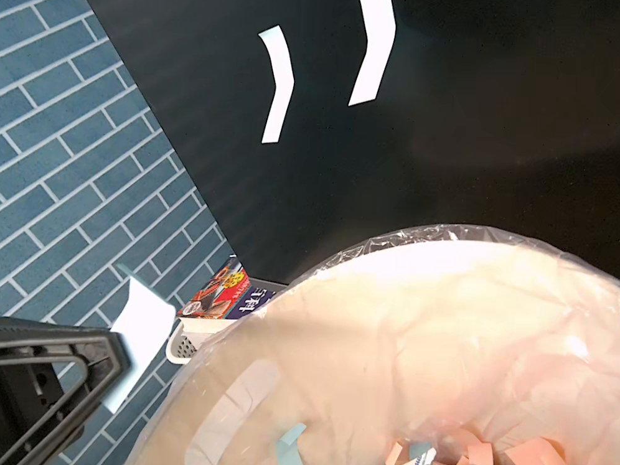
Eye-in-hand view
- Which one is farther, camera-wise: point (50,397) or point (436,98)?
Options: point (436,98) | point (50,397)
- point (436,98)
- what depth is point (192,93) at
Options: 16 inches | 8 inches
- 16 inches
- nearer the camera? point (328,123) or point (419,238)
Options: point (419,238) | point (328,123)
- point (419,238)
- Point (516,395) is less than 6 inches from camera, true?
Options: No | Yes
- No
- How far apart are point (148,91) and point (192,93) in real space, point to point?
Options: 3 inches | 6 inches
- 3 inches
- How far from the camera would you say point (148,91) is?
Options: 9 inches | 59 inches | 17 inches | 32 inches
- 17 inches
- I need the actual distance from point (328,123) to point (419,238), not the on-screen one.
Options: 4 inches | 3 inches
- 4 inches
